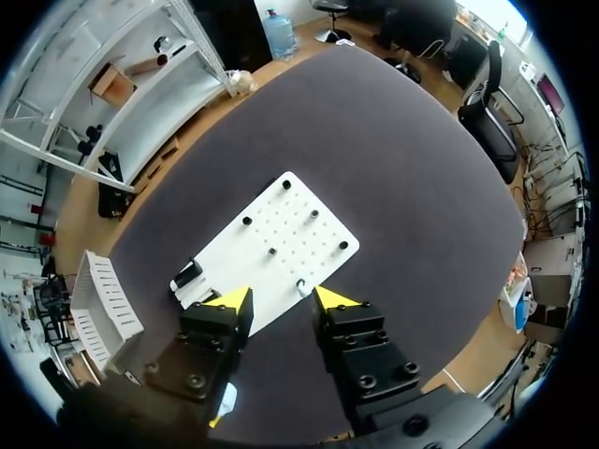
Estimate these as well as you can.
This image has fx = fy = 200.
Question: What depth does the camera see the surface at (124, 175) at (centimeters)? A rough figure will do. Digits only.
Answer: 116

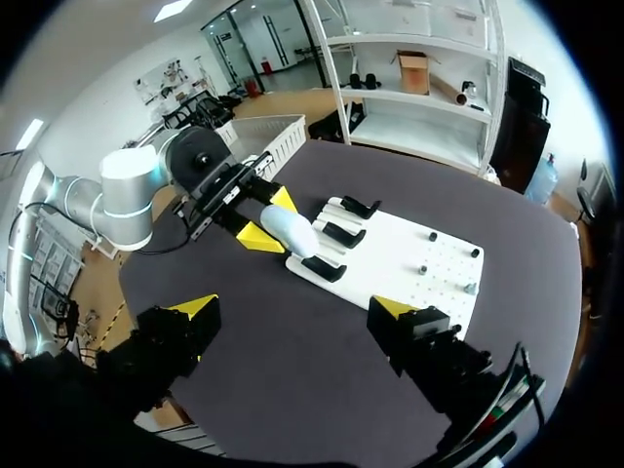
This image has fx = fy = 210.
Question: What depth does the camera see the surface at (330, 376) at (centimeters)? A rough figure will do. Digits only.
Answer: 21

